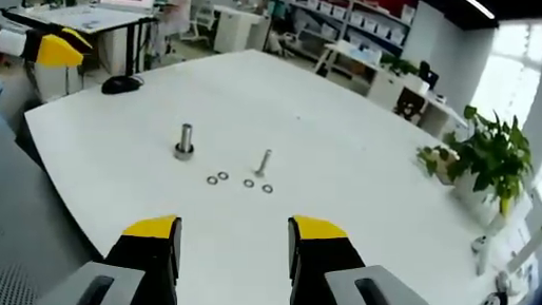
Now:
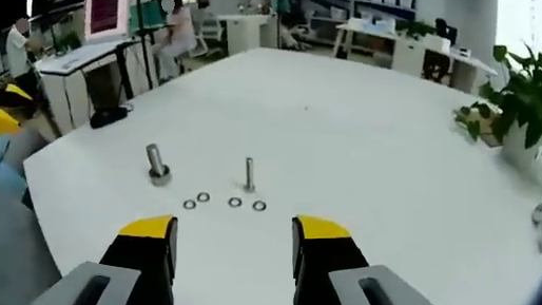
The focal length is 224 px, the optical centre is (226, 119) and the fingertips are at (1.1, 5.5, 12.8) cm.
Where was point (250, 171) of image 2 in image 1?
[266, 160]
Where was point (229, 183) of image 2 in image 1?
[244, 167]
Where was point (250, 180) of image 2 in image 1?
[262, 168]
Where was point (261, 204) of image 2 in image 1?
[269, 188]
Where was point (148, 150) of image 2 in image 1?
[182, 128]
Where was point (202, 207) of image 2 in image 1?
[221, 184]
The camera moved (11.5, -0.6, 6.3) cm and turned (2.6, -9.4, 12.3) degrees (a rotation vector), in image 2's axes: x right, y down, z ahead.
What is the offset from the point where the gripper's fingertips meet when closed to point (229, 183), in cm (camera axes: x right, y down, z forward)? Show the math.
Match in image 1: (244, 167)
Lens distortion: small
Without the rotation = (244, 167) rotated by (-2.6, 9.4, -12.3) degrees = (293, 170)
Disparity in x = 293 - 229 = 64 px
Pixels from centre = 293 - 226 = 67 px
Depth = (focal length × move right - pixels from centre × move ahead) / disparity = (224 × 11.5 - 67 × 6.3) / 64 = (2576 - 422.1) / 64 = 2153.9 / 64 = 33.7 cm
Right of the camera ≈ 0.5 cm
Down from the camera ≈ 9.9 cm
From the fingertips = (right, down, depth) - fingertips = (0.5, 9.9, 33.7) - (1.1, 5.5, 12.8) = (-0.6, 4.4, 20.9) cm
If I closed now, would that point be between the fingertips? no
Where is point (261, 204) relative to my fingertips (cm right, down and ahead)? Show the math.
Match in image 1: (269, 188)
Lens distortion: small
Without the rotation = (269, 188) rotated by (-2.6, 9.4, -12.3) degrees = (326, 188)
Disparity in x = 326 - 261 = 65 px
Pixels from centre = 326 - 226 = 100 px
Depth = (focal length × move right - pixels from centre × move ahead) / disparity = (224 × 11.5 - 100 × 6.3) / 65 = (2576 - 630) / 65 = 1946 / 65 = 29.9 cm
Right of the camera ≈ 5.0 cm
Down from the camera ≈ 12.2 cm
From the fingertips = (right, down, depth) - fingertips = (5.0, 12.2, 29.9) - (1.1, 5.5, 12.8) = (3.9, 6.7, 17.1) cm
If I closed now, would that point be between the fingertips? no
